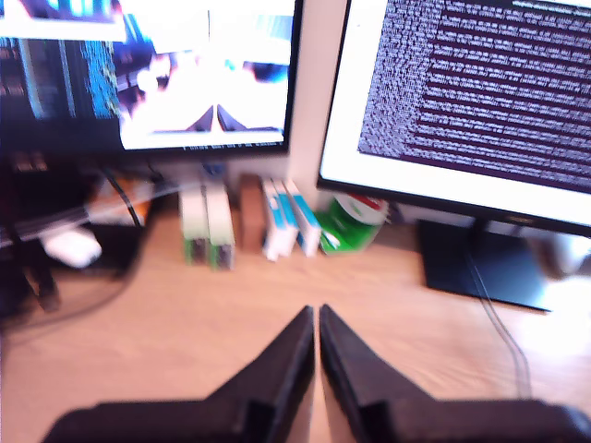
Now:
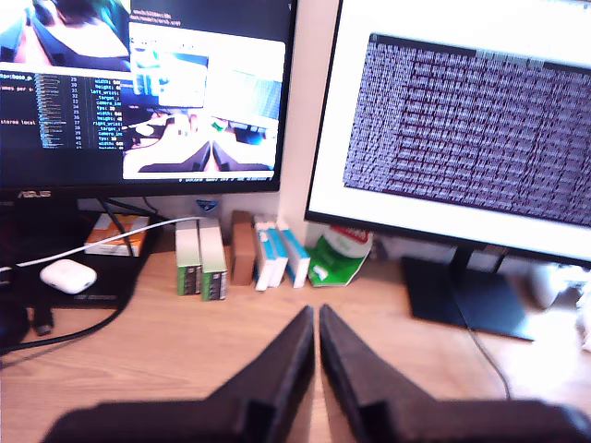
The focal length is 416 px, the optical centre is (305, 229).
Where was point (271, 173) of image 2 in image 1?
[280, 136]
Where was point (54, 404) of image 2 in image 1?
[64, 387]
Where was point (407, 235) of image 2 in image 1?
[425, 204]
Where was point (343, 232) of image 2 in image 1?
[357, 197]
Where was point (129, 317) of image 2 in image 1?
[137, 290]
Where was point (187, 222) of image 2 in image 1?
[193, 190]
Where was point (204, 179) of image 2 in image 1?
[210, 146]
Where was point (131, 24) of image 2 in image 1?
out of view
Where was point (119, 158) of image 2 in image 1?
[116, 128]
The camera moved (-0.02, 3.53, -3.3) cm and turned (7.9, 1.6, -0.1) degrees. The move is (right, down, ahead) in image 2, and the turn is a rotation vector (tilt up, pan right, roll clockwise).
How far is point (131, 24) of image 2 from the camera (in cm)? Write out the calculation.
Match in image 1: out of view, so can't triangulate
Depth ~ 48.7 cm
